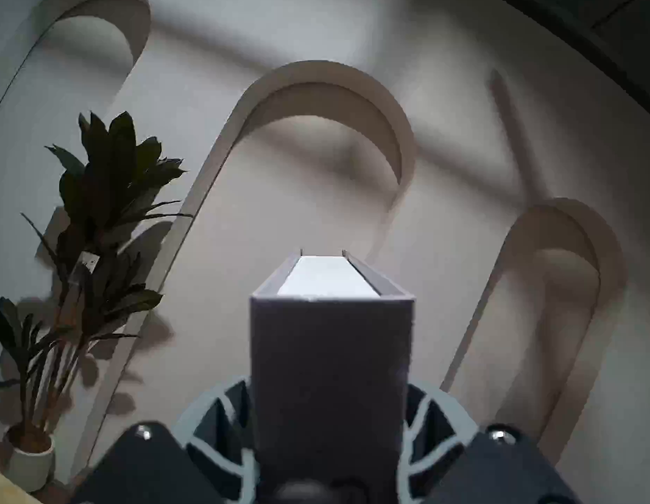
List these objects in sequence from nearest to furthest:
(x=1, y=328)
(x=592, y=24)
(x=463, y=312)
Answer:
(x=1, y=328) → (x=463, y=312) → (x=592, y=24)

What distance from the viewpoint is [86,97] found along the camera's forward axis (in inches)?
59.13

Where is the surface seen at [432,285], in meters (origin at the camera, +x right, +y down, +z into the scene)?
(0.451, 0.136, 1.409)

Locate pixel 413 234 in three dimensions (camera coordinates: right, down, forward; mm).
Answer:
(371, -79, 1416)

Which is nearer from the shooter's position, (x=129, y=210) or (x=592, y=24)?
(x=129, y=210)

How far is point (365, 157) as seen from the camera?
1.616m

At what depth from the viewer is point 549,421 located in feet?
5.228

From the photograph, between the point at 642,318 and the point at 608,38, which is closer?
the point at 642,318

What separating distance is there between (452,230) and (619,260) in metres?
0.987

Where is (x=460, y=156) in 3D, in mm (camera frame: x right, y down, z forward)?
(591, -424, 1458)

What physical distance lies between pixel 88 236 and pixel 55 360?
52.4 cm

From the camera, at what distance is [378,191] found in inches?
63.35

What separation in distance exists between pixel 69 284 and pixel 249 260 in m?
0.716

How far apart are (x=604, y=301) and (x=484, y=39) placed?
1485 mm

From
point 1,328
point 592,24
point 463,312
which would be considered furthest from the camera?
point 592,24

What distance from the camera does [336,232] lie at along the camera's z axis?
5.180ft

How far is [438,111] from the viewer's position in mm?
1462

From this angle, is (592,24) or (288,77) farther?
(592,24)

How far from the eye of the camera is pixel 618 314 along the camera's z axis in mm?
1495

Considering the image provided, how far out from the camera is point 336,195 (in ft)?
5.220

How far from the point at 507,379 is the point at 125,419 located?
188.1cm

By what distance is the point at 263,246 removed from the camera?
1549 mm

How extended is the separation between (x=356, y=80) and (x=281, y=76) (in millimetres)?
333
